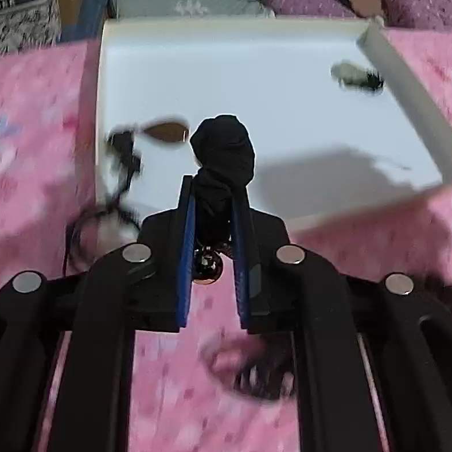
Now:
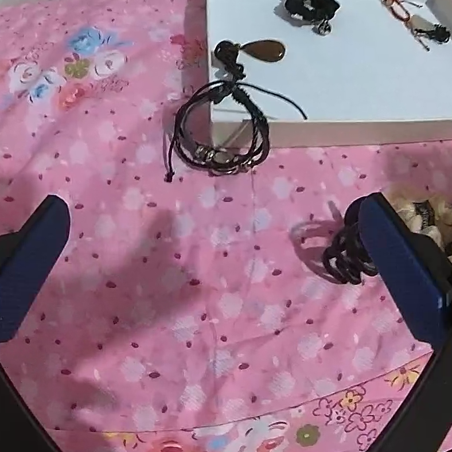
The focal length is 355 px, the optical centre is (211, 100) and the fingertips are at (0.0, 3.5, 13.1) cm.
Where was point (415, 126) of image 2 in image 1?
[343, 215]
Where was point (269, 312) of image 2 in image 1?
[186, 431]
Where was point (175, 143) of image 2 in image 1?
[69, 257]
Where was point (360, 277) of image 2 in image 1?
[280, 391]
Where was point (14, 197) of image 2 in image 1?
out of view
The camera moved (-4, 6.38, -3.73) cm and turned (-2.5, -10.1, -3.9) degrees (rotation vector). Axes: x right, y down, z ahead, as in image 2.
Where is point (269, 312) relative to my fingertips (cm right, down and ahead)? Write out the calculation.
Same point in image 1: (186, 431)
Lens distortion: too large to triangulate
Depth by eye: about 19.4 cm
Right of the camera: about 3.6 cm
Down from the camera: about 13.4 cm
From the fingertips = (right, down, depth) - fingertips = (3.6, 13.4, 19.4) - (0.0, 3.5, 13.1) = (3.6, 9.9, 6.3) cm
Is that point where the fingertips would close? no
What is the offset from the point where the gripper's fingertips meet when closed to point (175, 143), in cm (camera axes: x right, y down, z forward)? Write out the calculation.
Same point in image 1: (69, 257)
Lens distortion: too large to triangulate
Depth by eye: about 28.0 cm
Right of the camera = (x - centre x) * depth / focal length = (175 - 211) * 28.0 / 355 = -2.8 cm
Down from the camera = (y - centre y) * depth / focal length = (143 - 100) * 28.0 / 355 = 3.4 cm
From the fingertips = (right, down, depth) - fingertips = (-2.8, 3.4, 28.0) - (0.0, 3.5, 13.1) = (-2.8, -0.1, 14.9) cm
Is that point where the fingertips would close? no
